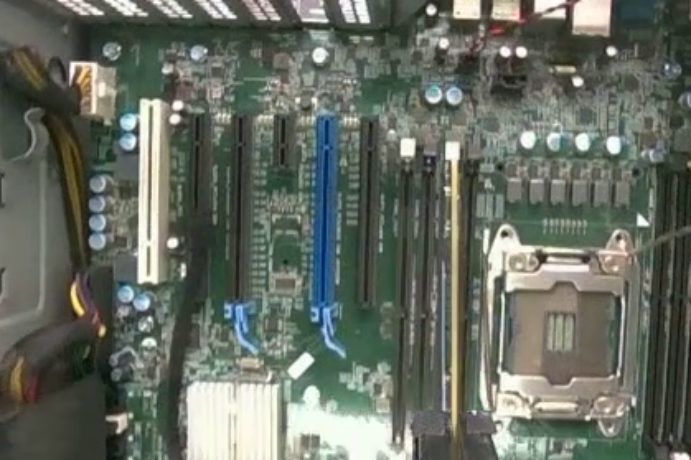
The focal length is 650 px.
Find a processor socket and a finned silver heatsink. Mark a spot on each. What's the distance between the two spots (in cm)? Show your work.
Processor socket: pixel (558, 335), depth ≈ 32.1 cm
Finned silver heatsink: pixel (235, 422), depth ≈ 31.9 cm
Difference in the image plane ≈ 16.5 cm
Depth difference = 32.1 - 31.9 = 0.2 cm
Total distance = √(difference in the image plane² + depth difference²) = √(16.5² + 0.2²) = 16.5 cm
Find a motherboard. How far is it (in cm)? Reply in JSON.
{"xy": [281, 261], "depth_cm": 32.1}
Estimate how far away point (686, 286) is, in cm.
32.1
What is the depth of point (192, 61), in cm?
31.5
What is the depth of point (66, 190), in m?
0.305
